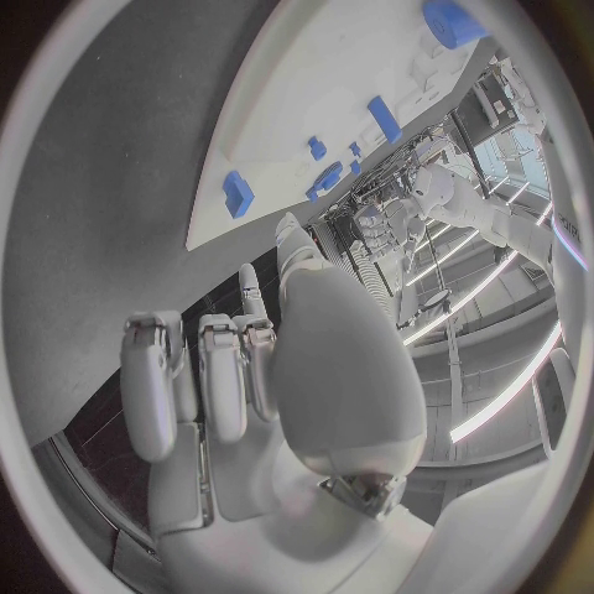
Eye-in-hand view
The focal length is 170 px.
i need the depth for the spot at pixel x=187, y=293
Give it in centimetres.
30.9
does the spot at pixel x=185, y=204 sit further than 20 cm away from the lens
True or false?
false
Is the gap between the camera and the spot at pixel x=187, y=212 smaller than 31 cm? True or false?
true
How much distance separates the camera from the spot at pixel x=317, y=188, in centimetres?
28.2
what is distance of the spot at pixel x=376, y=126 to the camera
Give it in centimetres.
17.6
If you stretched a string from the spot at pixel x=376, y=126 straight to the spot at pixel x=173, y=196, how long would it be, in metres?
0.265
